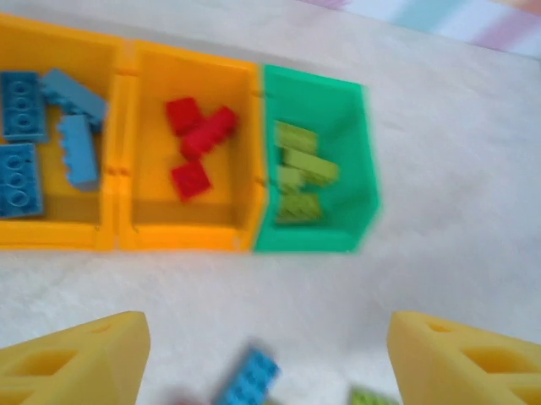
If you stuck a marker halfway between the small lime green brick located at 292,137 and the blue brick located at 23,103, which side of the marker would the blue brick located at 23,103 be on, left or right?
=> Left
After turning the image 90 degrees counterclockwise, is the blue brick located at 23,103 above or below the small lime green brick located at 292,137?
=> Below
